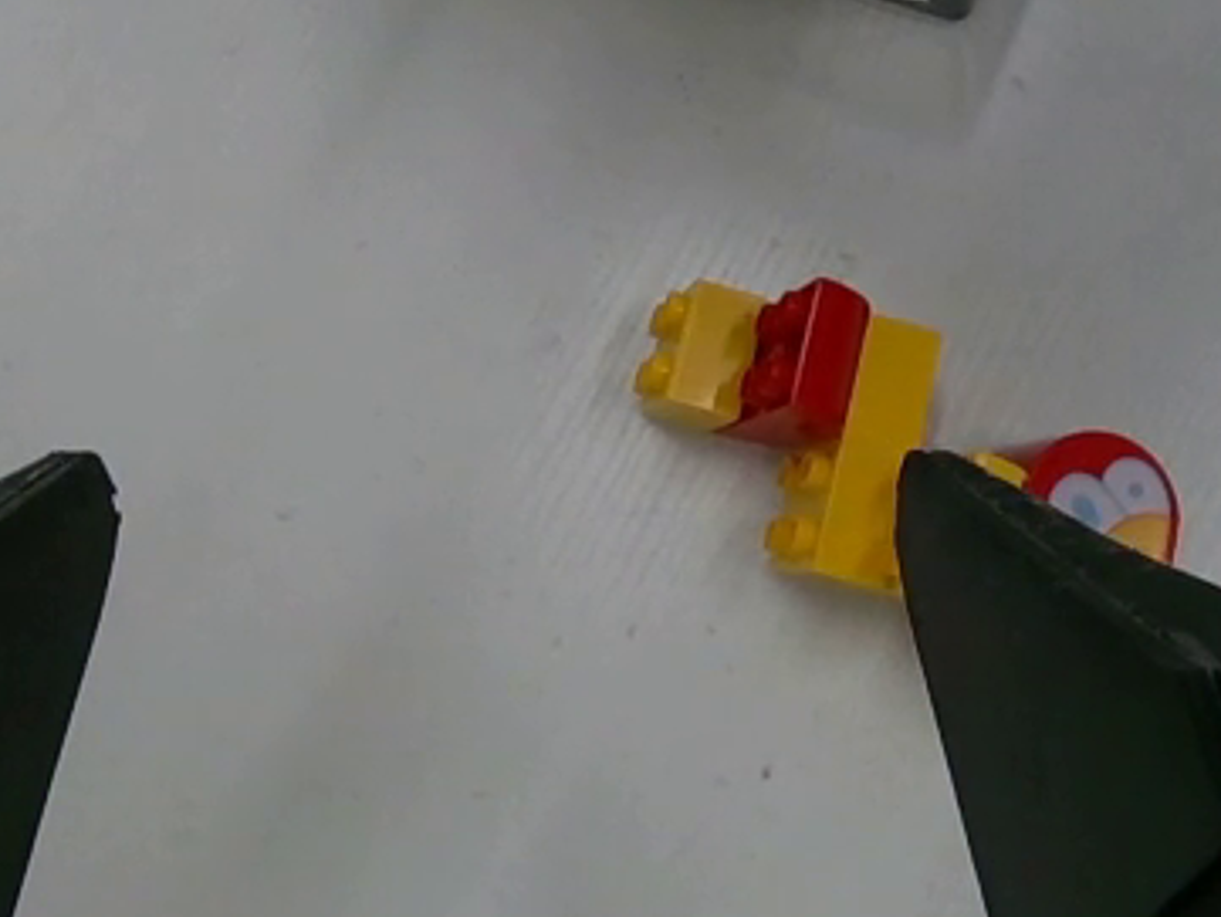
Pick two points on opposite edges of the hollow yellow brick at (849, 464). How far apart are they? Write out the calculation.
Actual span ≈ 6.2 cm
Edges: (829, 577), (875, 321)
Span in the image = √((875 − 829)² + (577 − 321)²) = 260 px
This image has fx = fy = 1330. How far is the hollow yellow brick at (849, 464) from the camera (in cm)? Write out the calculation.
Depth = focal length × actual span / span in the image = 1330 × 6.2 / 260 = 31.7 cm
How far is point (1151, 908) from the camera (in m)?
0.09
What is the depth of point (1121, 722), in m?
0.09
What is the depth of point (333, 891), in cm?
34.2
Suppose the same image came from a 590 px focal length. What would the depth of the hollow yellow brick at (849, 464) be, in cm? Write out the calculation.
Depth = focal length × actual span / span in the image = 590 × 6.2 / 260 = 14.1 cm
